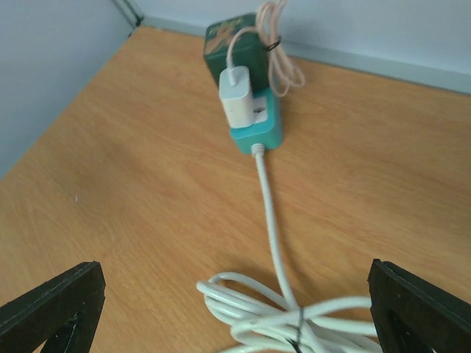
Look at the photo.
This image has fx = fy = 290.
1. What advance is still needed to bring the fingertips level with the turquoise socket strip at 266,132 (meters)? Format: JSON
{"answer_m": 0.205}
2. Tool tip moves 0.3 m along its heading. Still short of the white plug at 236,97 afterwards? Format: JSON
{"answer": false}
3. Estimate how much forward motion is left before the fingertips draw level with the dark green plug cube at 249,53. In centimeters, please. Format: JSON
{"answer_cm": 21.9}
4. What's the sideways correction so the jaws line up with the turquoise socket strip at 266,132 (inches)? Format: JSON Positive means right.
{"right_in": 1.2}
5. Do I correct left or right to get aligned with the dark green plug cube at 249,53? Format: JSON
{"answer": "right"}
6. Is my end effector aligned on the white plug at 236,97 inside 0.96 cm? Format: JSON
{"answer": false}
